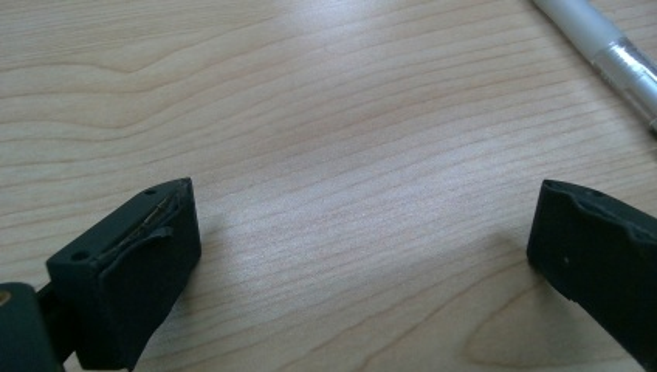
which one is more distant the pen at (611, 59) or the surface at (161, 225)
The pen at (611, 59)
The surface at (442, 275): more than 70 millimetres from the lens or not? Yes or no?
Yes
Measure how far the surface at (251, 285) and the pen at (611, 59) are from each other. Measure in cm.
Roughly 14 centimetres
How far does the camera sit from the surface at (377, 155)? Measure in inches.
Roughly 4 inches
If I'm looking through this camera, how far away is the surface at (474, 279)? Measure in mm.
Roughly 94 millimetres
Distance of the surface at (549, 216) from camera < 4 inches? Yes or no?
Yes
